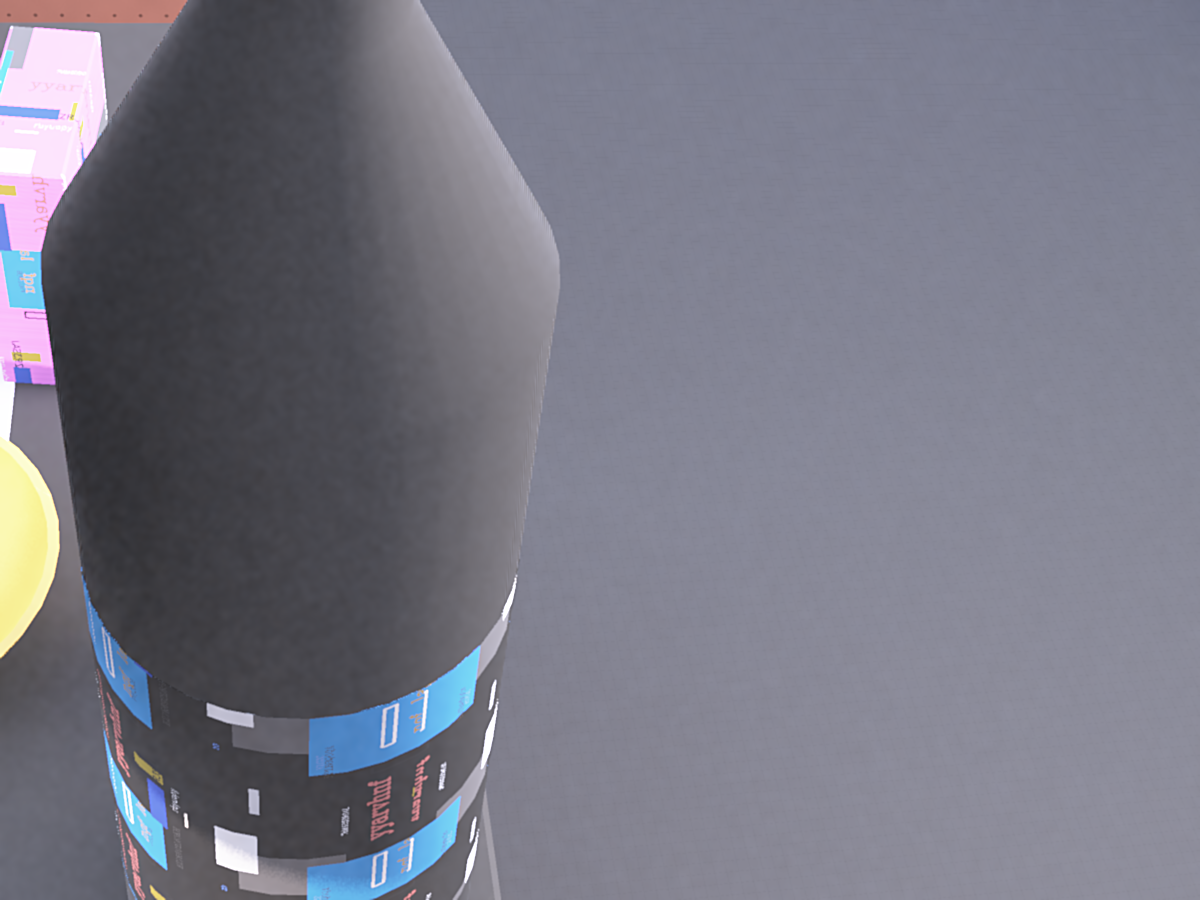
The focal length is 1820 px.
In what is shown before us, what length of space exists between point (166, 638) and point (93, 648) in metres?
0.050

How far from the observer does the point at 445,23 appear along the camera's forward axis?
6.131 ft

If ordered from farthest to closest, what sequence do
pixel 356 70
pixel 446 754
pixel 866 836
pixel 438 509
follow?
pixel 866 836, pixel 446 754, pixel 438 509, pixel 356 70

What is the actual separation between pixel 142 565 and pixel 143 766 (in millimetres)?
73

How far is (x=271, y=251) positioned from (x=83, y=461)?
0.065 m

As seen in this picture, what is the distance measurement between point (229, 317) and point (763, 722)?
111.0cm

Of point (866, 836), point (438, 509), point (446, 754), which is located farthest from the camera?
point (866, 836)

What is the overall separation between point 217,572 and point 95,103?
309 millimetres

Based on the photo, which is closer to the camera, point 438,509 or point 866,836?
point 438,509

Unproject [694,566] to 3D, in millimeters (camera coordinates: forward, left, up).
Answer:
(1440, -75, -92)

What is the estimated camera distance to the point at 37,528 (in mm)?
529

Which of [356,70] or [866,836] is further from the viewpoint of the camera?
[866,836]

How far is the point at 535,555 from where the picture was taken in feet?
4.682

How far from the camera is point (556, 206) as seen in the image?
1703mm

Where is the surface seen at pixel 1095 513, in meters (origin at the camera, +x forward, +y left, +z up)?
(1.531, -0.416, -0.053)

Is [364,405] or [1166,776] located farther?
[1166,776]

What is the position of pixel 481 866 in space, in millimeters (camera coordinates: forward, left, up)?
(499, 32, -114)

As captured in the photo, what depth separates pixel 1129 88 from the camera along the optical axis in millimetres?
1945

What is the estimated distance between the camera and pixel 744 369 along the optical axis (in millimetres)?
1592

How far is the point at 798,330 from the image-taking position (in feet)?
5.358

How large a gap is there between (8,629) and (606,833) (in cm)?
81.2

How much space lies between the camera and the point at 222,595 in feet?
1.034

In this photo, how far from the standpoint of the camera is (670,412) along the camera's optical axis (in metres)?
1.547
